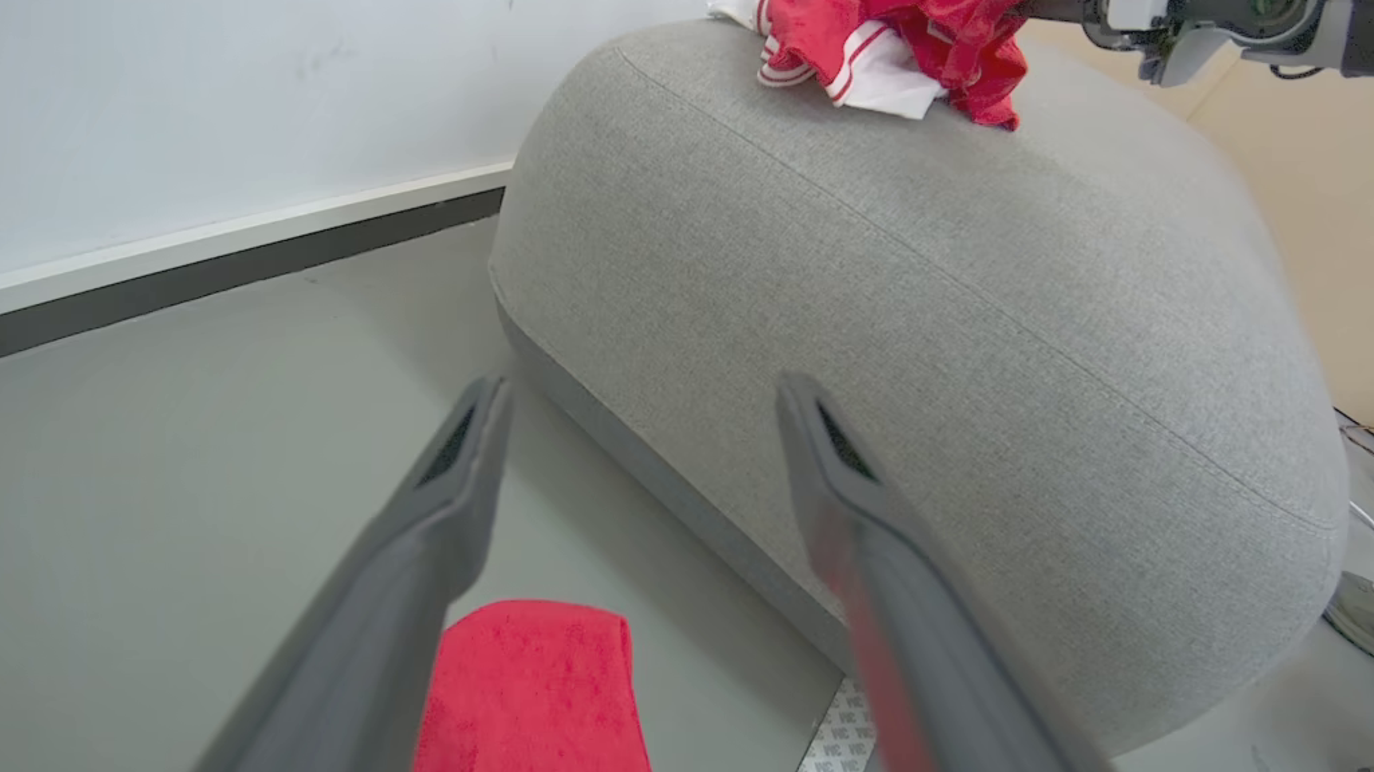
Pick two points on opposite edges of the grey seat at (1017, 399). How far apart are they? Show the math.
True size ≈ 51.0 cm
Endpoints: (629, 36), (1283, 647)
Size in pixels = sqrt((1283 - 629)^2 + (647 - 36)^2) = 895 px
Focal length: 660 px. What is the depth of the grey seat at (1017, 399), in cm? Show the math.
Distance = focal length * true size / size in pixels = 660 * 51.0 / 895 = 37.6 cm
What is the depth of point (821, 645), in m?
0.477
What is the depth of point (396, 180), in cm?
67.9
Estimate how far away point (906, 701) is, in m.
0.064
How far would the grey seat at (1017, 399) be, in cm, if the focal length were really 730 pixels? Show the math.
Distance = focal length * true size / size in pixels = 730 * 51.0 / 895 = 41.6 cm
